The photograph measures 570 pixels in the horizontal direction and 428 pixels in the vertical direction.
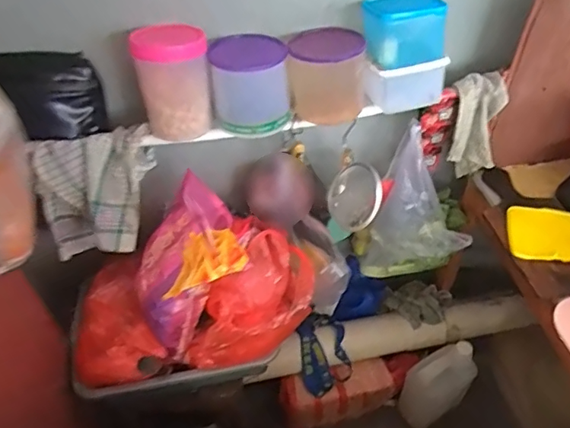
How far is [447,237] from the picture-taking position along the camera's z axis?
116.2 cm

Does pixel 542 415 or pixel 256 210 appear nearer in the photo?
pixel 256 210

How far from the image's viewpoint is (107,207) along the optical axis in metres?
0.997

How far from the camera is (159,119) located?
929 mm

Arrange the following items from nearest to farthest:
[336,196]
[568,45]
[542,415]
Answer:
1. [568,45]
2. [336,196]
3. [542,415]

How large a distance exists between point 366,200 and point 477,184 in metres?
0.247

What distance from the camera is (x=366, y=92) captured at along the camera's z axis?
37.83 inches

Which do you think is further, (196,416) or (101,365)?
(196,416)

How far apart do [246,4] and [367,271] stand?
2.343 feet

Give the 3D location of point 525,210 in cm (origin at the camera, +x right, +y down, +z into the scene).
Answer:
(49.5, -0.7, 103.1)

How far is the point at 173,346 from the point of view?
3.363 ft

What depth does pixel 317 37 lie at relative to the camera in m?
0.957

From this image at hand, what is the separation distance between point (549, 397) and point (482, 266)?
434 millimetres

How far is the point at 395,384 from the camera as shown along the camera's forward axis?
4.677 ft

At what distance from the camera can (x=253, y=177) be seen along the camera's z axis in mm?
1163

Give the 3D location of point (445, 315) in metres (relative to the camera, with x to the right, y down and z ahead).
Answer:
(0.455, 0.288, 1.432)

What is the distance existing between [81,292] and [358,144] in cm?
73.2

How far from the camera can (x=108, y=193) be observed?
0.976m

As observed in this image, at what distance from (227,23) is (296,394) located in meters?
0.956

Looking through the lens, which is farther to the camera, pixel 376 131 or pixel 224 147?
pixel 376 131

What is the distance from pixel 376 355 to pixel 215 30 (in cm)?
94.8

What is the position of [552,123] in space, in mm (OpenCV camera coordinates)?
(593, -200, 1107)

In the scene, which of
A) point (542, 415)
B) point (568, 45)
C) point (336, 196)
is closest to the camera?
point (568, 45)
